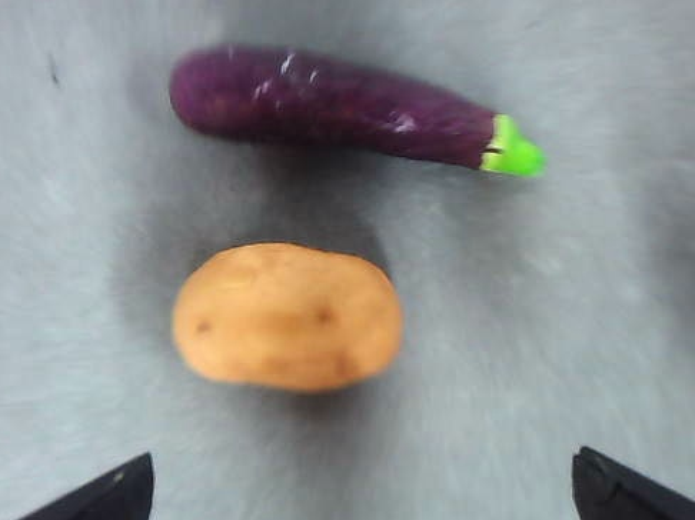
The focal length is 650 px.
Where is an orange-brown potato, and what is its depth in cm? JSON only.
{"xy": [289, 316], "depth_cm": 25.4}
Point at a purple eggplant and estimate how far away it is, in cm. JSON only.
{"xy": [341, 110], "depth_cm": 29.2}
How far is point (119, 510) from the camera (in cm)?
11.4
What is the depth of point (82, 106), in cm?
32.0
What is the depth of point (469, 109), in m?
0.305
